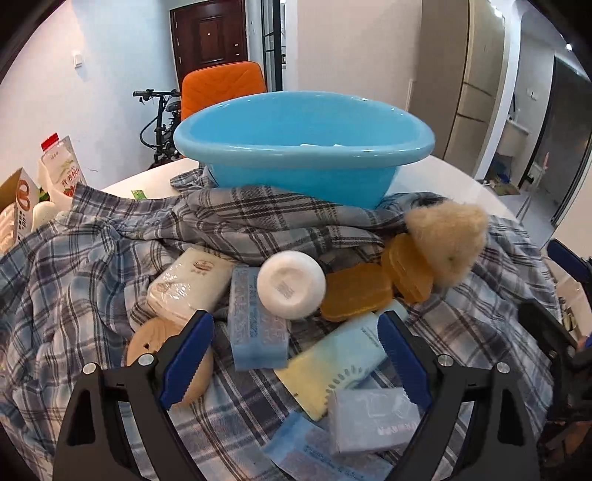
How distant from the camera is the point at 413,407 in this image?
0.379 ft

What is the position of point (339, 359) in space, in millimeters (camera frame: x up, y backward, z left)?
(-81, -151, -32)

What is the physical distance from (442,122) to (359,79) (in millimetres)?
671

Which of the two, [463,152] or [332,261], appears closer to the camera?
[332,261]

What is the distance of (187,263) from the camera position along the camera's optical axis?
18.9cm

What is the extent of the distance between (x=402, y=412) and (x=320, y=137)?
1.297 feet

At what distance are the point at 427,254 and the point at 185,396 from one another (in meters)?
0.226

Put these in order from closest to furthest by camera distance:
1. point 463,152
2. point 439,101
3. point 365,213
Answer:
point 365,213, point 439,101, point 463,152

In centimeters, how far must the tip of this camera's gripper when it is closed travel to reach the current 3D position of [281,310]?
1.1

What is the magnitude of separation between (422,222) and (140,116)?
2.185 meters

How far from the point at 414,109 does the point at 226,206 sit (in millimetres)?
1915

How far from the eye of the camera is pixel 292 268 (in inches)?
4.81

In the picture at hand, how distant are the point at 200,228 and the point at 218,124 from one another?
0.181 metres

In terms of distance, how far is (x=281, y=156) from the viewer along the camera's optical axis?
135 mm

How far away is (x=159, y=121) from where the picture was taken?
1.128 metres

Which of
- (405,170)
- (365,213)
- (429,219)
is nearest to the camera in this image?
(429,219)

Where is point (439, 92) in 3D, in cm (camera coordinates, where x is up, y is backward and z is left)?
(111.8, -107.7, -101.8)

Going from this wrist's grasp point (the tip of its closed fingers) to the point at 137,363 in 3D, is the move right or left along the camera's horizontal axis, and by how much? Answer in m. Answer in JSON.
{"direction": "left", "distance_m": 0.060}

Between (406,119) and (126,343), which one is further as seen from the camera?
(406,119)

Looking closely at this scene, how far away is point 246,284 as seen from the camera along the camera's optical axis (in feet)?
0.593

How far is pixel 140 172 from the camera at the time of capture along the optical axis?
1414 mm

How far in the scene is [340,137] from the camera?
34.8cm

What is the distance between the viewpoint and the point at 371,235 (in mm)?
190

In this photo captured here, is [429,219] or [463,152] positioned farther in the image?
[463,152]

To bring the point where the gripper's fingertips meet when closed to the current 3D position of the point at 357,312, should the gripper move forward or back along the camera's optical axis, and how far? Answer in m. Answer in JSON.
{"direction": "forward", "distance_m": 0.035}

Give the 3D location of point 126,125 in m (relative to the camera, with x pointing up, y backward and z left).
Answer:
(0.920, -1.144, 1.250)

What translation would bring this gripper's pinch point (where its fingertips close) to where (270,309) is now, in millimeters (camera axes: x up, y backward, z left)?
(1, 5, 14)
